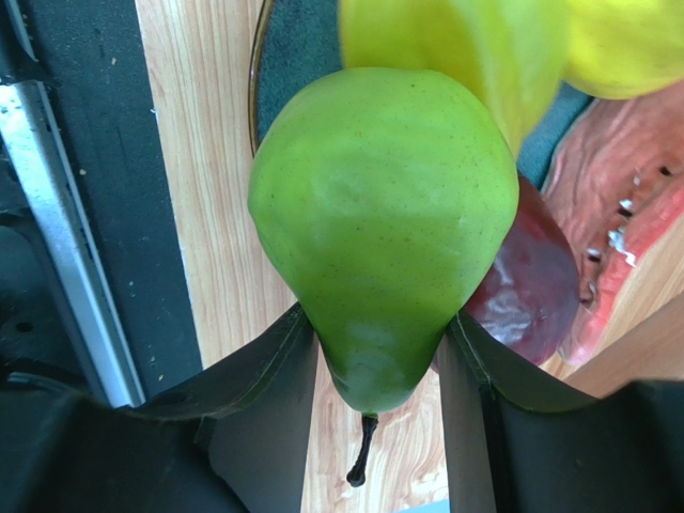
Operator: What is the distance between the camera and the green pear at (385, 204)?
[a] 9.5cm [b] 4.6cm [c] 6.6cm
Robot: a
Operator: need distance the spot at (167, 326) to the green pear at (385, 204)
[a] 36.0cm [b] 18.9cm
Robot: b
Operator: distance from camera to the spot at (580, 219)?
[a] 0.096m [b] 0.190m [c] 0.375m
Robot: b
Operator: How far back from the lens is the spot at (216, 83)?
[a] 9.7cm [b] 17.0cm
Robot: b
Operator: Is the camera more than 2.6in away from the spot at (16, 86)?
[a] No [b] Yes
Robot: b
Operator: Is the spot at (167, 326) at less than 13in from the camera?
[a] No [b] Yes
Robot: b
